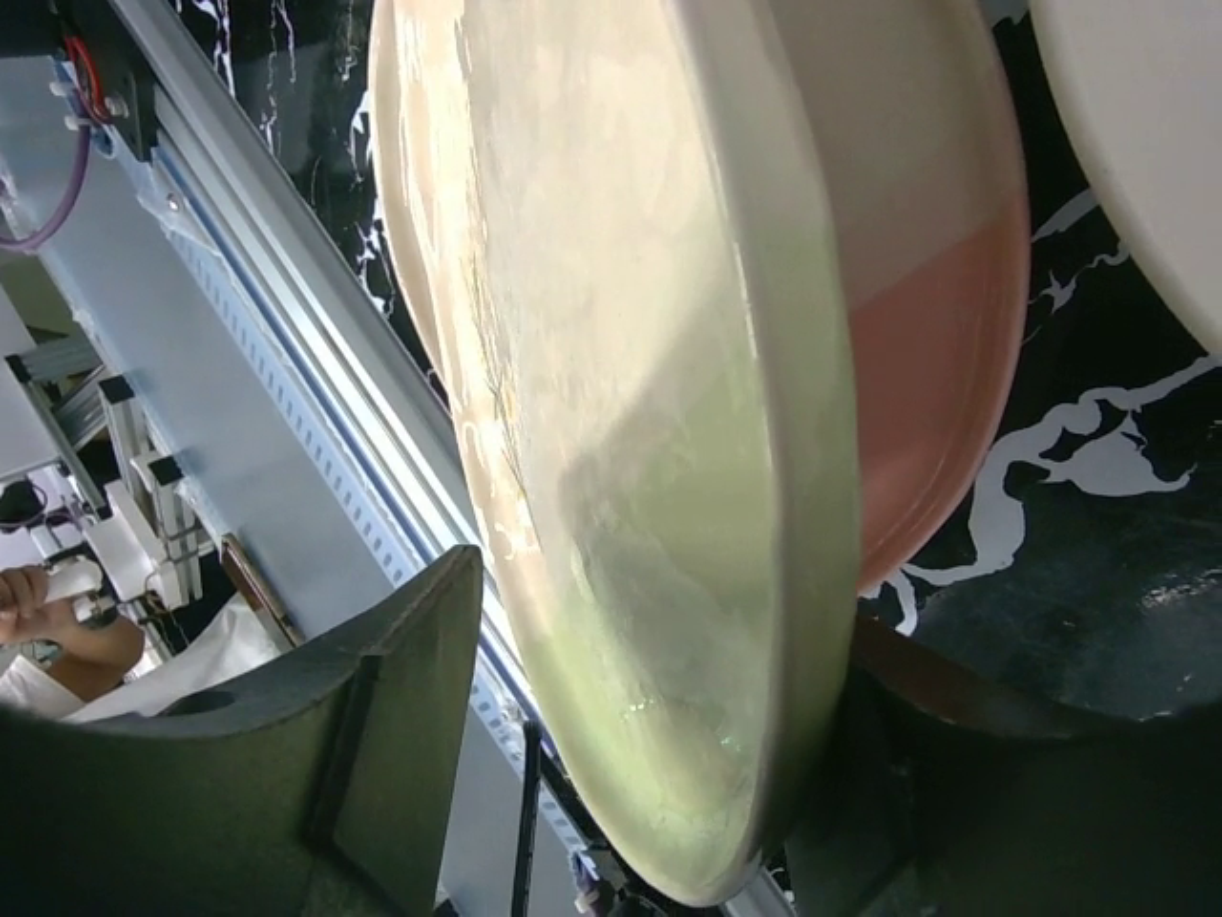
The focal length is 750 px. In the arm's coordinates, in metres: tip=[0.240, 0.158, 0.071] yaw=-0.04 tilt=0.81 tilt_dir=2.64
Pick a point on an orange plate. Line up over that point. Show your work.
Orange plate: at (936, 383)
Spot straight below the gripper: (794, 439)
Gap right in the image ≈ 0.037 m
Gap up in the image ≈ 0.031 m
Image right, in the arm's axes = (cos(yaw), sin(yaw)) = (cos(-0.04), sin(-0.04)) = (0.999, -0.040)
Image up, in the arm's axes = (-sin(yaw), cos(yaw)) = (0.040, 0.999)
Move = gap right × image right + gap up × image up = 0.037 × (0.999, -0.040) + 0.031 × (0.040, 0.999) = (0.038, 0.029) m
New position = tip + move = (0.240, 0.158) + (0.038, 0.029) = (0.278, 0.187) m
Length of the move = √(0.038² + 0.029²) = 0.048 m
Already lined up (within 0.02 m)? 0.048 ≥ 0.02, so no
